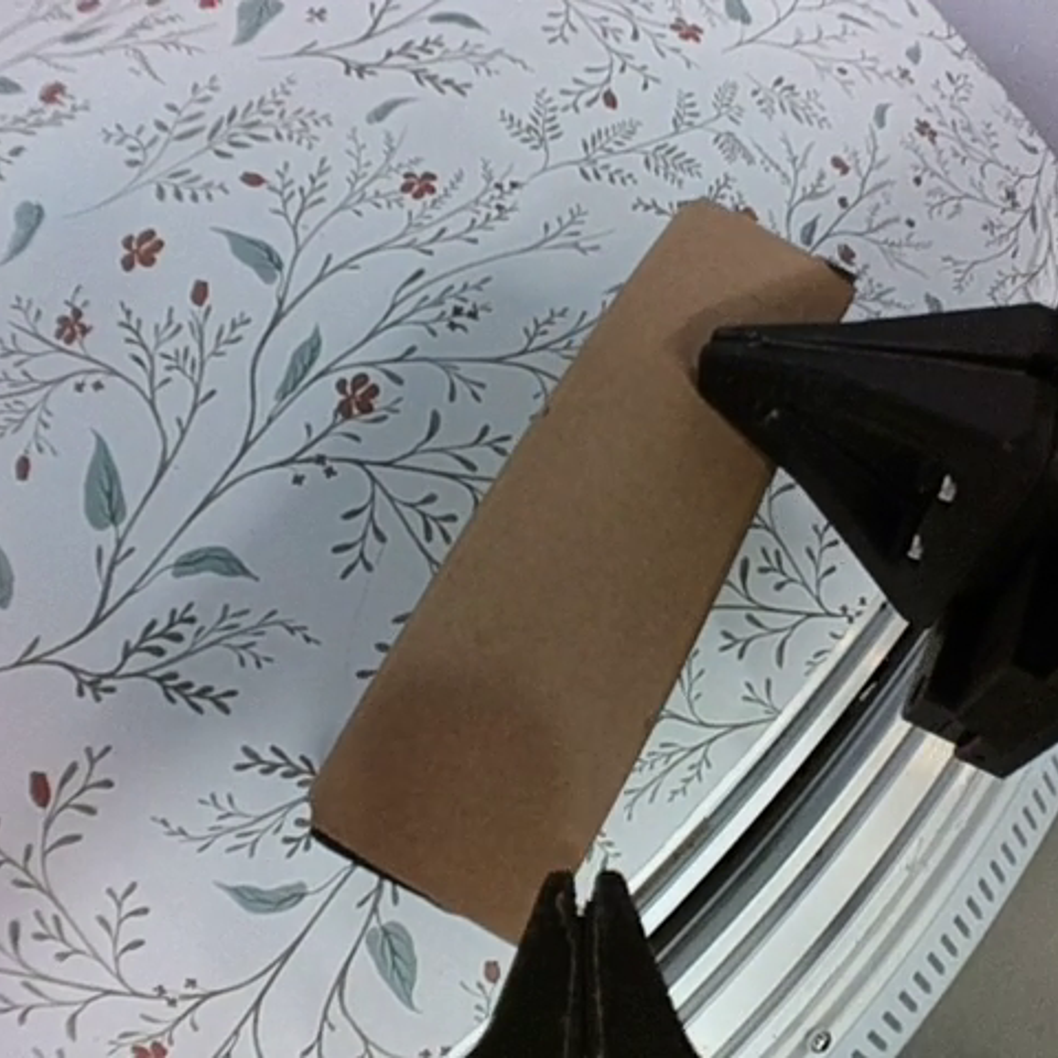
paper box position in the image: (589,549)
